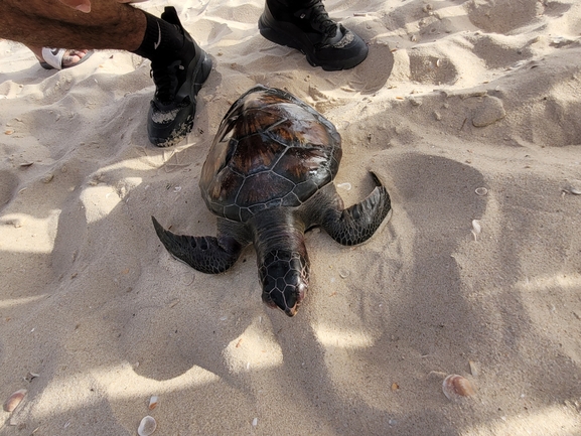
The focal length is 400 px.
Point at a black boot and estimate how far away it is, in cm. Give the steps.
Pixel: (173, 79)
Opposite edges: (172, 144), (174, 8)
Apparent size = √((174 − 172)² + (144 − 8)²) = 136 px
True size ≈ 33.3 cm
Depth = focal length × true size ÷ apparent size = 400 × 33.3 ÷ 136 = 97.9 cm
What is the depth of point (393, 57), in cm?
101.2
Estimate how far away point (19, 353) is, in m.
0.650
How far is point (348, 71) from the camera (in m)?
1.054
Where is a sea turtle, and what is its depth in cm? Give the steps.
Pixel: (275, 194)
Opposite edges: (263, 299), (293, 96)
Apparent size = √((293 − 263)² + (299 − 96)²) = 205 px
True size ≈ 36.3 cm
Depth = focal length × true size ÷ apparent size = 400 × 36.3 ÷ 205 = 70.8 cm
